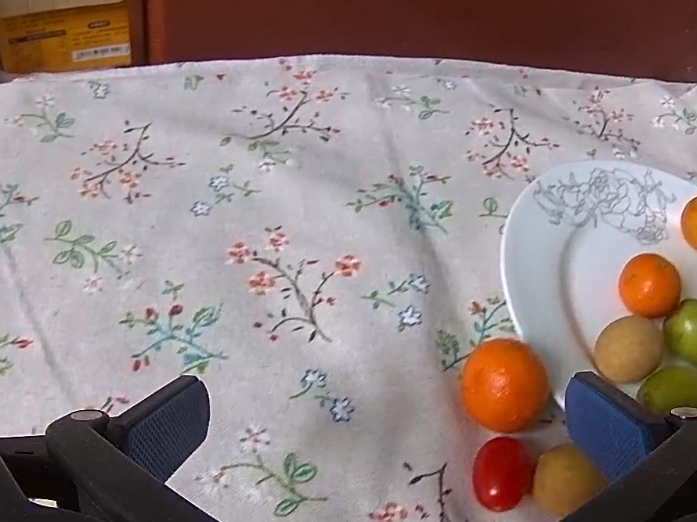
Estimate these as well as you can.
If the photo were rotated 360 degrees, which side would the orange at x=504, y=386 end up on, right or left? right
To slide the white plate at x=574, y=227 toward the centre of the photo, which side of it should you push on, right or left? right
